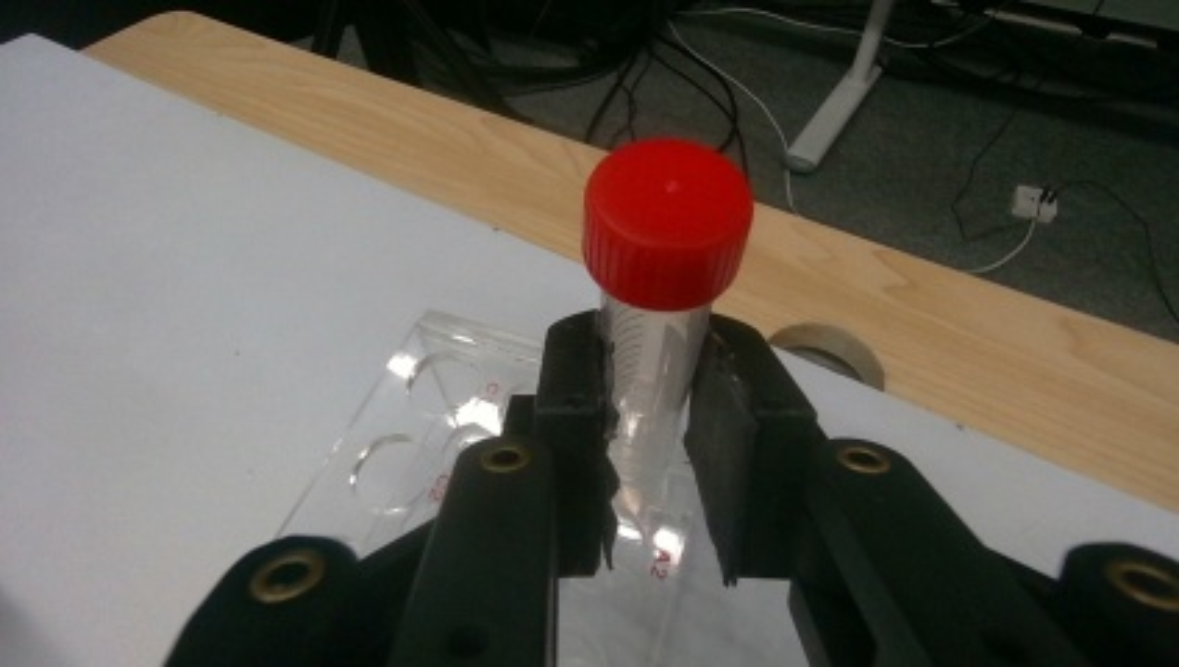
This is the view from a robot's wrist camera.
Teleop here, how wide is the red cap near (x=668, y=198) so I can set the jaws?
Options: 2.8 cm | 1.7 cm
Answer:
1.7 cm
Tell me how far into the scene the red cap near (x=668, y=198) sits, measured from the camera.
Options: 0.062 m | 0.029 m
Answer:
0.062 m
